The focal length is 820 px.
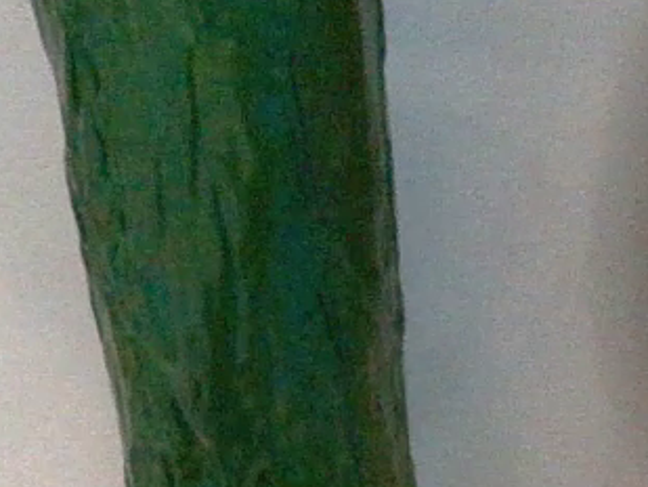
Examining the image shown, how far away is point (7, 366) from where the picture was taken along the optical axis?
0.330ft

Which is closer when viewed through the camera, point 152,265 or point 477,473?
point 152,265

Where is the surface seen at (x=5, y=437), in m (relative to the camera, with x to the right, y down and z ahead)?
(-0.041, 0.025, 0.101)

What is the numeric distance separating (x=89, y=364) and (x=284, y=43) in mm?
59

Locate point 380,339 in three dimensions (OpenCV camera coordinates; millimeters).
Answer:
(4, 7, 63)

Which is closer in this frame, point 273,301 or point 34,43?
point 273,301

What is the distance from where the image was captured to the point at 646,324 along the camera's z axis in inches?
3.92

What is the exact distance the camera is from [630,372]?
3.94 inches

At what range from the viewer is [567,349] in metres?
0.100

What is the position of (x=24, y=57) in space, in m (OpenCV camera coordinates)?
(-0.035, -0.022, 0.098)

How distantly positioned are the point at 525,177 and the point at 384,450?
0.155 feet

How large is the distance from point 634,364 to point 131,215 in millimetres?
69

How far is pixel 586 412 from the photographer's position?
0.100 metres

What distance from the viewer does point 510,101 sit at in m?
0.098

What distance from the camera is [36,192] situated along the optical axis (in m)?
0.099

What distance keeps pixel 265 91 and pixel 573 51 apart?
0.055m

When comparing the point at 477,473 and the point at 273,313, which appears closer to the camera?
the point at 273,313

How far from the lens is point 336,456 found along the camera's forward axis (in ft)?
0.195

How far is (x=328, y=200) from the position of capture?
0.058 m
